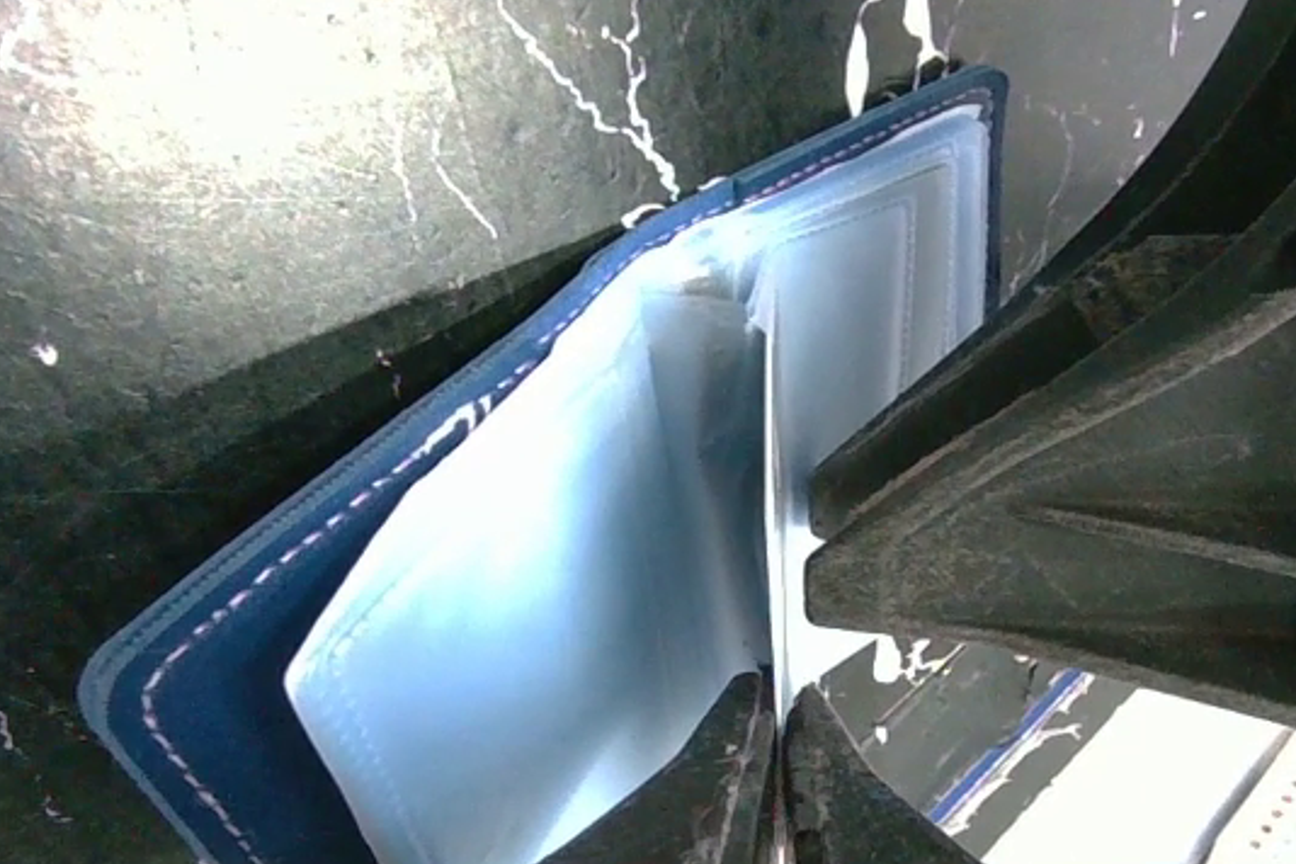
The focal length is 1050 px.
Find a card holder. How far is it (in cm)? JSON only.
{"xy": [549, 581], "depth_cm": 14.3}
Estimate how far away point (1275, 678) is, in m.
0.144
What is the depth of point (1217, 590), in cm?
14.5
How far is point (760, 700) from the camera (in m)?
0.128
